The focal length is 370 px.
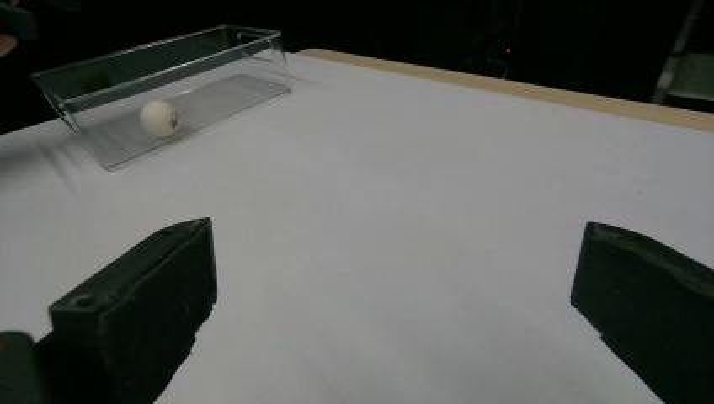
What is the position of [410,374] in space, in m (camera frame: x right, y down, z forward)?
(0.027, 0.086, 0.181)

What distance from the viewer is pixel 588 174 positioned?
292 mm

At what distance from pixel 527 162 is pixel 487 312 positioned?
0.164 meters

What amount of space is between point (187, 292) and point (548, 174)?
0.974 feet

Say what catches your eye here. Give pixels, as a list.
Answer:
- tray [127,79]

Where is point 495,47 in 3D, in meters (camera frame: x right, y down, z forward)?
(0.610, -0.672, 1.593)

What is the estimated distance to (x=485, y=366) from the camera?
0.588 feet

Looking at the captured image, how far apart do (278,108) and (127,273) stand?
435 mm

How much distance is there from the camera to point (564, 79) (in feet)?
4.372

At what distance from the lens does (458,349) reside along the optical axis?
0.617 feet

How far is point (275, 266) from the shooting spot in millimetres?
250

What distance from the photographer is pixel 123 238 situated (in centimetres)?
29.3

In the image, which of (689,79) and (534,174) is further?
(689,79)

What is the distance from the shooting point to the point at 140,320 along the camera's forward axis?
6.1 cm

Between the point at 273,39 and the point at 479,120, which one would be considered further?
the point at 273,39

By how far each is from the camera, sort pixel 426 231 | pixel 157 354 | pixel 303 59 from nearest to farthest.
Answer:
1. pixel 157 354
2. pixel 426 231
3. pixel 303 59

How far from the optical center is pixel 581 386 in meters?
0.167

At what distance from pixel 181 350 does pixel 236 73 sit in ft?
1.467
